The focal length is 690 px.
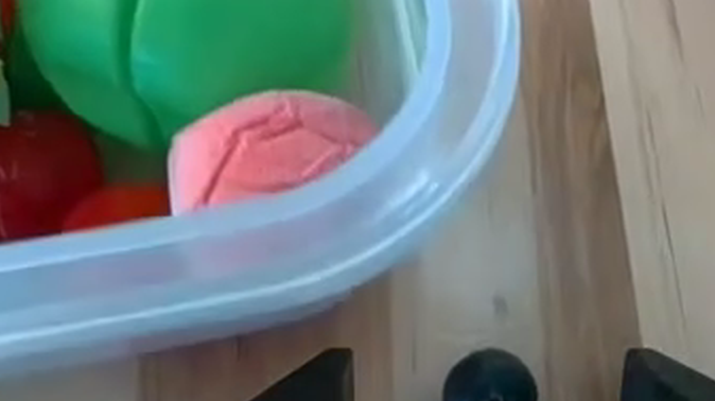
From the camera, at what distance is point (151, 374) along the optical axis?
12.1 cm

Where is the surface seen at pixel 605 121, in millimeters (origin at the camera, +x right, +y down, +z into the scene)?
(50, -16, 134)

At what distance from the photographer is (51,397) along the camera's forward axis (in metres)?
0.121

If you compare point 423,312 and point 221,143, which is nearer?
point 221,143

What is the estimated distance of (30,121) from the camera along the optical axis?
109mm

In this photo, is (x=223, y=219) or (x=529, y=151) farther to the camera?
(x=529, y=151)

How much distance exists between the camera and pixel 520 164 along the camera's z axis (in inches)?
5.18

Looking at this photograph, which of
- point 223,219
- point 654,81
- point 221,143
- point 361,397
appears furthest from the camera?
point 654,81

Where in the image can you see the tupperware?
[457,111]

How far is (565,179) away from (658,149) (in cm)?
2.0

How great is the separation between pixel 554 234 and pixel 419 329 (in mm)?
31

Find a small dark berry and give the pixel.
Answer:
(491,397)

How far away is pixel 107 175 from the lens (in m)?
0.115

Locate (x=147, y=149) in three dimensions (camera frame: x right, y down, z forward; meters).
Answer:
(-0.032, -0.007, 0.110)

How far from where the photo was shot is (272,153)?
8.8 cm

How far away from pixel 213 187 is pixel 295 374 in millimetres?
27

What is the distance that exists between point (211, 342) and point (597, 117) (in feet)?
0.279

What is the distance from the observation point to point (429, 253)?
125mm

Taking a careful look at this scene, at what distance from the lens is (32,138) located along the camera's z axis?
108mm
